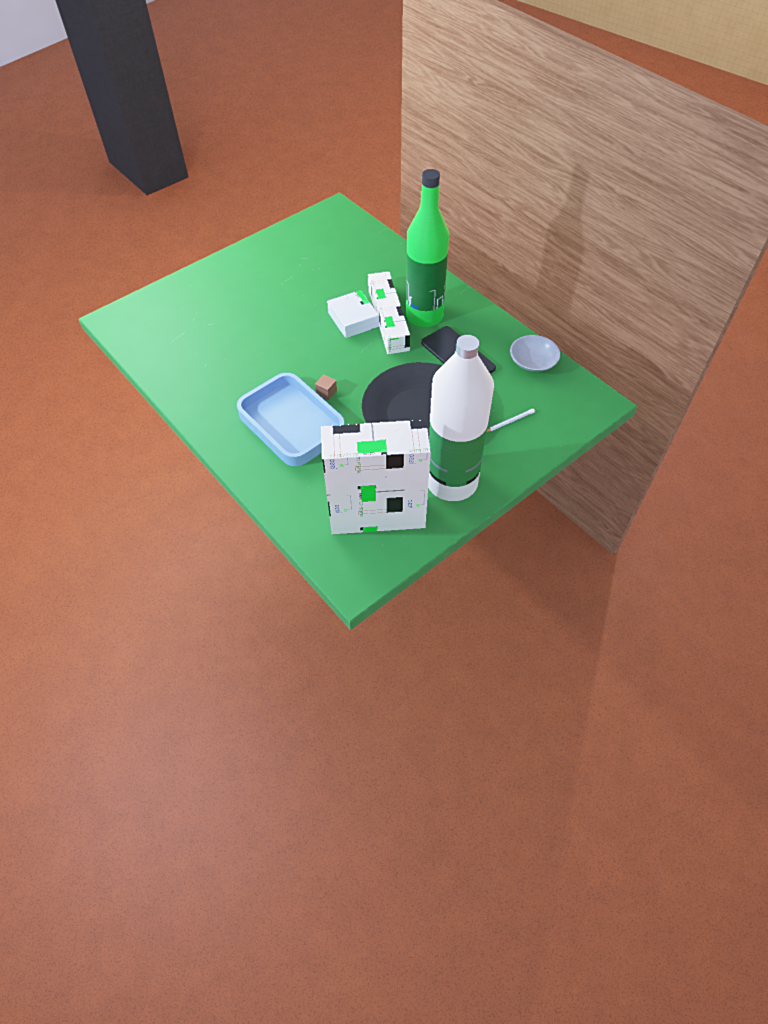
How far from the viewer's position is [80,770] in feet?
5.59

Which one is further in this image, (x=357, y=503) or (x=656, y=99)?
(x=656, y=99)

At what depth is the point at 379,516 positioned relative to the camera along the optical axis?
1.16m

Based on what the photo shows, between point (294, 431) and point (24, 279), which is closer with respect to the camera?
point (294, 431)

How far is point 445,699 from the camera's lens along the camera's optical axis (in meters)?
1.79

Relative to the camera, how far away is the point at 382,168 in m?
3.08

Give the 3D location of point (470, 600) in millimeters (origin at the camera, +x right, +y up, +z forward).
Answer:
(229, -234, 1943)

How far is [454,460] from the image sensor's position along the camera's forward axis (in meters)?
1.14

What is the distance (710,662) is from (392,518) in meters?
1.11

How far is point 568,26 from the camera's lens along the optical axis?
3.79m

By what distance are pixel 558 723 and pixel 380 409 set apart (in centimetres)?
91.5

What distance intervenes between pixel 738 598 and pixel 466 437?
1.22 meters

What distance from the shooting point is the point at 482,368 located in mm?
1024

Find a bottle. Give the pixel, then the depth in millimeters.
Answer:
(459,422), 1063 millimeters

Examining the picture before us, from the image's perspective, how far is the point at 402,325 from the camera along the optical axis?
1.41 meters

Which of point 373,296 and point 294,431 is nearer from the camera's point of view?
point 294,431

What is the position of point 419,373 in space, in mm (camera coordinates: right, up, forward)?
(66, 258, 1372)

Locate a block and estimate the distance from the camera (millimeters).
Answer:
[326,387], 1336 millimeters

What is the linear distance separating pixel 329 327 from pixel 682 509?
1.21 m
